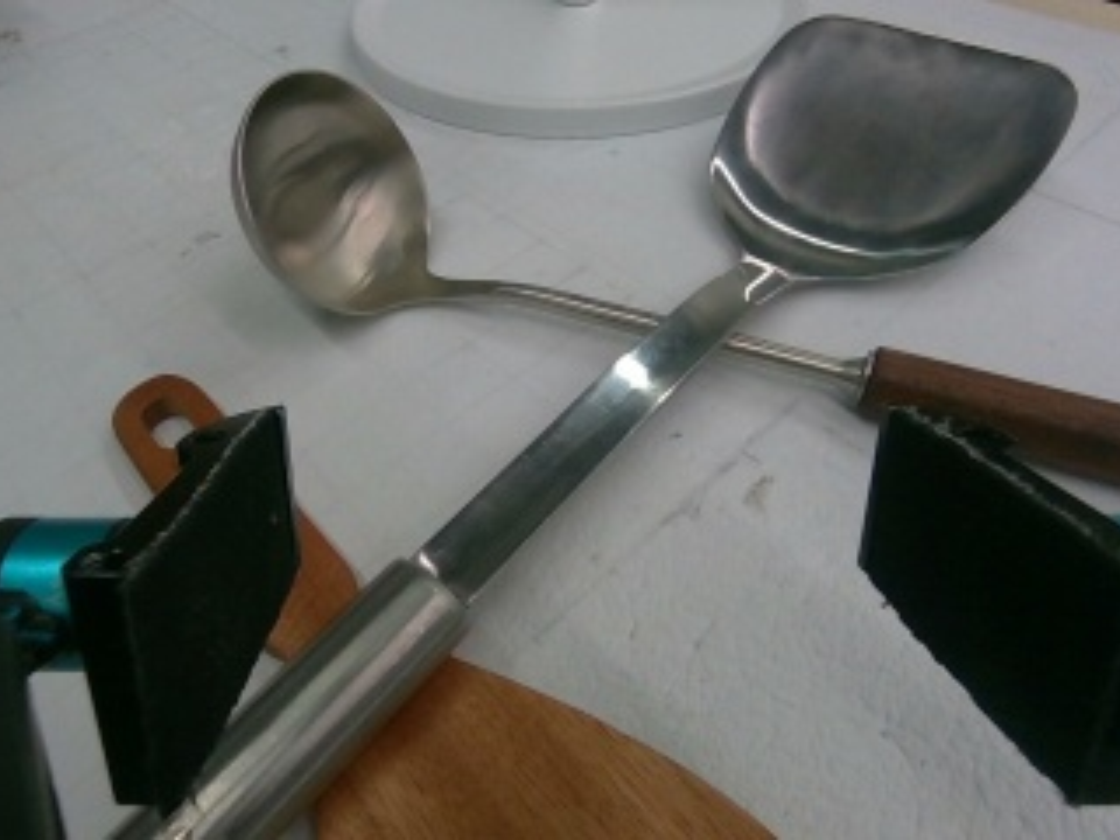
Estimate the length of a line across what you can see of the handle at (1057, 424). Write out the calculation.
True size ≈ 1.5 cm
Endpoints: (1049, 459), (1065, 395)
Size in the image = √((1065 − 1049)² + (459 − 395)²) = 66 px
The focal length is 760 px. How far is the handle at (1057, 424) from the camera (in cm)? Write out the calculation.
Depth = focal length × true size / size in the image = 760 × 1.5 / 66 = 17.3 cm
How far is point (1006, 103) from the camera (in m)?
0.226
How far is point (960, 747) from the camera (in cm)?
14.4
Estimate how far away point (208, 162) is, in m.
0.297
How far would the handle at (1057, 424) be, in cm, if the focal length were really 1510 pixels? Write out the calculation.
Depth = focal length × true size / size in the image = 1510 × 1.5 / 66 = 34.3 cm
